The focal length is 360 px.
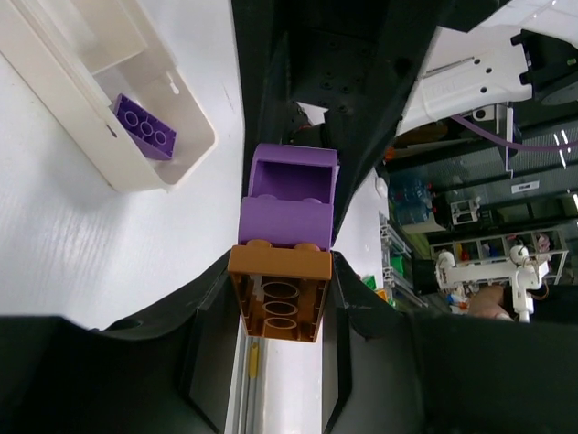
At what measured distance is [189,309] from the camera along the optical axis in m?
0.086

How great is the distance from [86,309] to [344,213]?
21.9cm

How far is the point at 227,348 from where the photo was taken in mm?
115

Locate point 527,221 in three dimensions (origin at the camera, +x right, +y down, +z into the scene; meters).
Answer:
(3.087, 0.054, 4.602)

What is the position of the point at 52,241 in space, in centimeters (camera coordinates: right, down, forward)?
(-17.1, 1.8, 25.8)

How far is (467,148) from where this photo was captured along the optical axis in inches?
157.59

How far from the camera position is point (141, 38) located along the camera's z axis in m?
0.305

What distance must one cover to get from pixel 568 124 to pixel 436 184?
4.621 feet

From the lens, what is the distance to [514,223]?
467.4 centimetres

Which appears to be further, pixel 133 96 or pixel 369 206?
pixel 369 206

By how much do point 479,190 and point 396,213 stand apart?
1028 mm

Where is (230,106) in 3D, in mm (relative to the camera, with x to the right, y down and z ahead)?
(-78, -148, 484)

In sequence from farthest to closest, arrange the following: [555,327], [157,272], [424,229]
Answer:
1. [424,229]
2. [157,272]
3. [555,327]

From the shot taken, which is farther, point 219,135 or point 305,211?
point 219,135

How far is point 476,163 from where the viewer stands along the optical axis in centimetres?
407.9

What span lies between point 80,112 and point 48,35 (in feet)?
0.169

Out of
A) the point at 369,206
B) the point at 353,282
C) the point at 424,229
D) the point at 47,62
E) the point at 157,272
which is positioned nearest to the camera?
the point at 353,282

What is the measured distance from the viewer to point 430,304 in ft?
3.903

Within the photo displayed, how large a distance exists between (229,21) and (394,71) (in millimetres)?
463

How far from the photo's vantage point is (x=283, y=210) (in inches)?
4.87

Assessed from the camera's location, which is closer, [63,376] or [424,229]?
[63,376]

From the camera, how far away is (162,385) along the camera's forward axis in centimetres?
6.2

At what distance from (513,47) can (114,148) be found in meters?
0.434
